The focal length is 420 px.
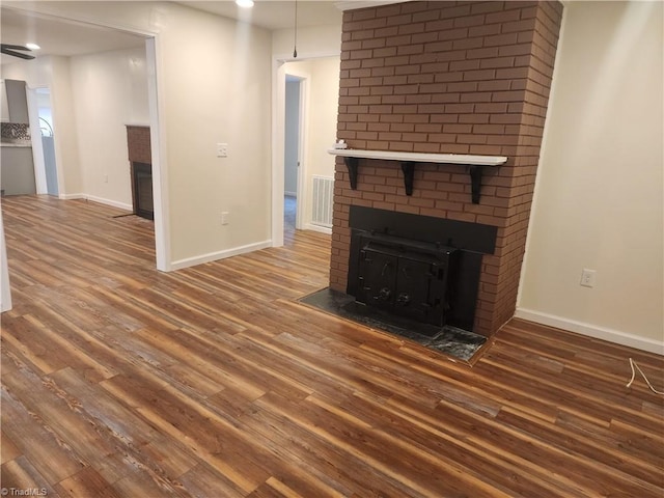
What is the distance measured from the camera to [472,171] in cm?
266

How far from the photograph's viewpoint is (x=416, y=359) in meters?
2.58

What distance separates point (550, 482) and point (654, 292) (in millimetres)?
1748

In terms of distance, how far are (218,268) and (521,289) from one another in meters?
2.69

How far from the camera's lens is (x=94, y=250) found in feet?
14.7

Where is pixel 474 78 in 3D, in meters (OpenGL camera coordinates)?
(0.90, 1.07, -2.67)

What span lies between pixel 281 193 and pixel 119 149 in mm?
3286

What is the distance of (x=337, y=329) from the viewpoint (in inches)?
115

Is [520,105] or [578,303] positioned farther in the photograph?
[578,303]

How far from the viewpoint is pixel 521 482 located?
66.2 inches

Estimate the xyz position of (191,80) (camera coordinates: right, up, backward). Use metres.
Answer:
(-1.25, 1.50, -3.76)

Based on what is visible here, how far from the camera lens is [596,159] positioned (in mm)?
2820

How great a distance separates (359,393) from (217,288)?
1806 mm

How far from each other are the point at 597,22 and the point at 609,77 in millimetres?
351

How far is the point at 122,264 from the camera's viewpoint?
409cm

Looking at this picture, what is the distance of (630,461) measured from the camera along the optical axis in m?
1.83

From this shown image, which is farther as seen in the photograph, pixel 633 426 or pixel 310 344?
pixel 310 344

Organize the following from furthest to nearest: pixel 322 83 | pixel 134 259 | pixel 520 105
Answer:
pixel 322 83
pixel 134 259
pixel 520 105

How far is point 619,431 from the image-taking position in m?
2.02

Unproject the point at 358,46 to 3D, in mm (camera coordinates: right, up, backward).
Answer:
(194, 1490, -3117)

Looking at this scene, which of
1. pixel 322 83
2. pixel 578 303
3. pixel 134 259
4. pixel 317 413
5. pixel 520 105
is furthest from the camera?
pixel 322 83

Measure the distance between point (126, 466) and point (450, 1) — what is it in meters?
3.04
